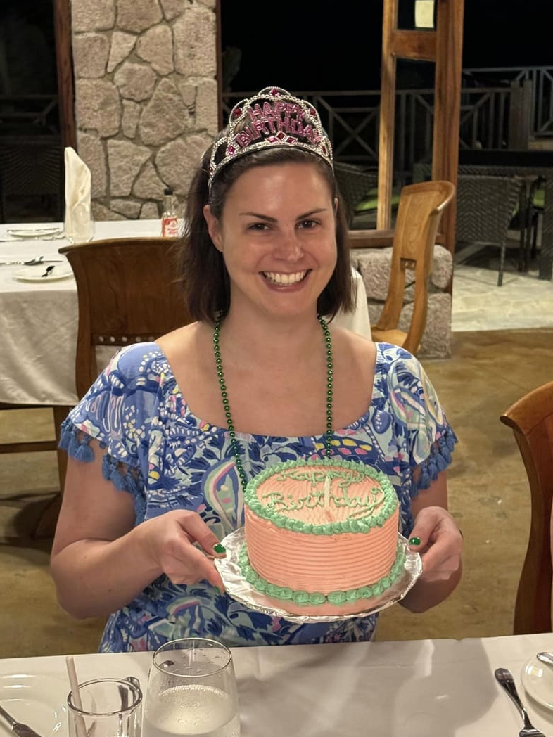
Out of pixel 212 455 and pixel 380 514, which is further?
pixel 212 455

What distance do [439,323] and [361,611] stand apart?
14.2 ft

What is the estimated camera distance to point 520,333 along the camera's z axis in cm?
582

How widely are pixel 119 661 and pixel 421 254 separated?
288cm

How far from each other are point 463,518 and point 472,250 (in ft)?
17.9

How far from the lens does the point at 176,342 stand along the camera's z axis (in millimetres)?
1556

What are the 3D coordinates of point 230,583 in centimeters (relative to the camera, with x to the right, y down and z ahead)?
(-5, 26, 114)

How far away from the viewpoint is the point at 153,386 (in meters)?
1.50

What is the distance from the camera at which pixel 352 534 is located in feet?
3.56

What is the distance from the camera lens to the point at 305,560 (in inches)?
43.0

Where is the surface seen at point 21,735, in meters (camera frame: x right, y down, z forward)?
(-0.28, 0.40, 1.05)

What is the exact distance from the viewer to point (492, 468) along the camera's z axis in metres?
3.89

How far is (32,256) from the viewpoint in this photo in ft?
12.1

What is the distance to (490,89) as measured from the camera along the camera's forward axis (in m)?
8.29

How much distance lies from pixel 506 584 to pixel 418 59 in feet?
10.3

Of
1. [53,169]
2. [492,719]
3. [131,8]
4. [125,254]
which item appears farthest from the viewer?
[53,169]

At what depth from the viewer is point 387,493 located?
1171 mm

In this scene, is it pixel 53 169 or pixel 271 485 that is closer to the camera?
pixel 271 485

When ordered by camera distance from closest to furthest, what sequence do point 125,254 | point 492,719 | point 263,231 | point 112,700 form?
point 112,700
point 492,719
point 263,231
point 125,254

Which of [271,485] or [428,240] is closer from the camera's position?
[271,485]

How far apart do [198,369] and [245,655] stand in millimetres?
485

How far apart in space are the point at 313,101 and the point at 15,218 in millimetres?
3297

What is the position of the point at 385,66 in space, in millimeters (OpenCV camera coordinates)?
(599, -1654, 5257)
